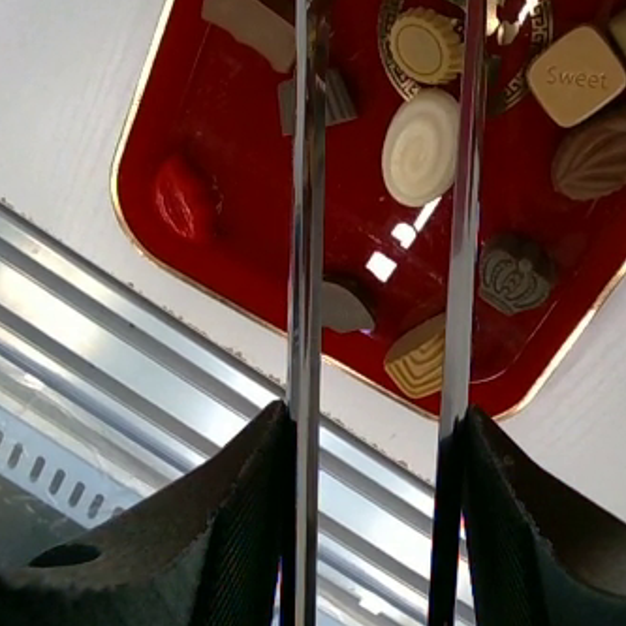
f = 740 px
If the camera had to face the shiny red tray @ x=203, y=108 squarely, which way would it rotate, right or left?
left
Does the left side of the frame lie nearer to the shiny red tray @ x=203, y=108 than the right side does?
yes
